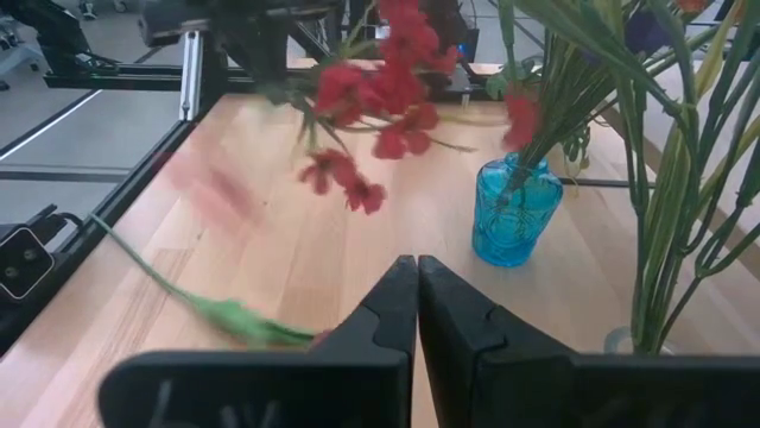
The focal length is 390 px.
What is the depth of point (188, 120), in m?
0.544
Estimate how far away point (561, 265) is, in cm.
35.0
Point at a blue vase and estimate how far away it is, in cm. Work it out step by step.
Location: (513, 212)
Opposite edges: (475, 207), (552, 213)
Apparent size = sqrt((552 - 475)^2 + (213 - 207)^2) = 77 px
Physical size ≈ 6.1 cm
Distance = focal length * physical size / apparent size = 390 * 6.1 / 77 = 30.9 cm
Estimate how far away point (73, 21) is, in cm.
59.7
